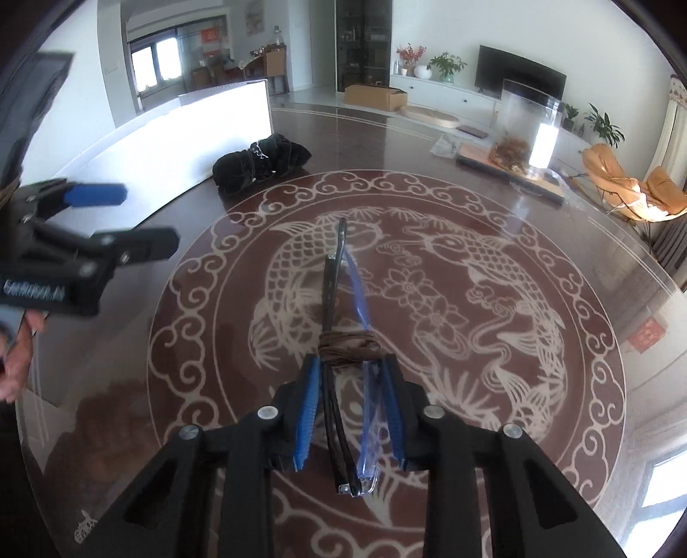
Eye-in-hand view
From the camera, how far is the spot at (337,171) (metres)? 0.261
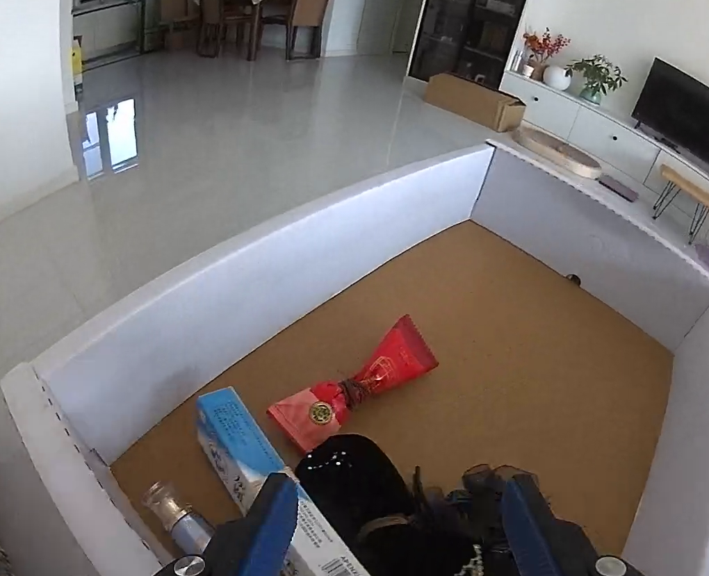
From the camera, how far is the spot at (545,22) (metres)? 2.453
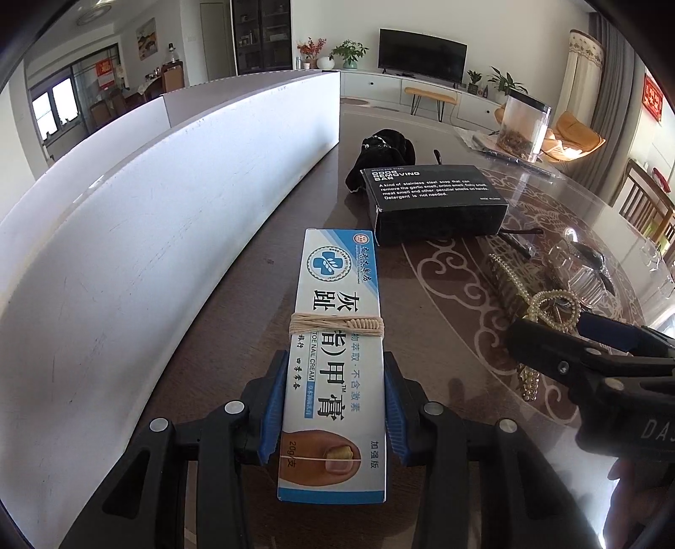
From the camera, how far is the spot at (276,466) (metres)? 0.099
